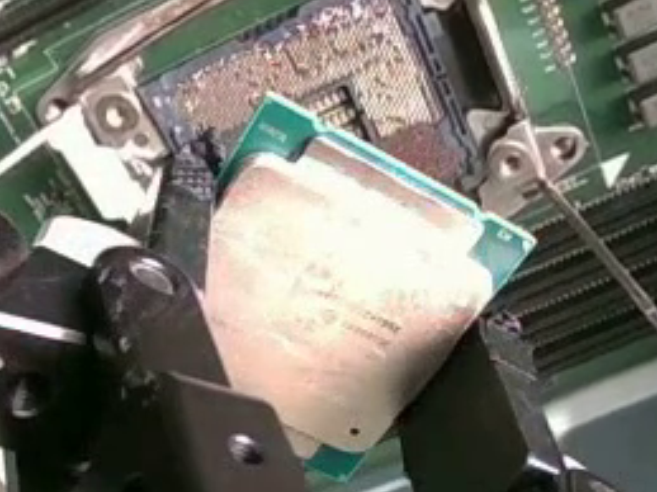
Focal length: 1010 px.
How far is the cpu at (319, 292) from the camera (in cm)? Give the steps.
Physical size ≈ 3.9 cm
Endpoints: (210, 230), (441, 362)
Size in the image = √((441 - 210)² + (362 - 230)²) = 266 px
Distance = focal length · physical size / size in the image = 1010 · 3.9 / 266 = 14.8 cm
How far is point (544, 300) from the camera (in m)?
0.237
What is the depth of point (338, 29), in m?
0.202
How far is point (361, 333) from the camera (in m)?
0.146
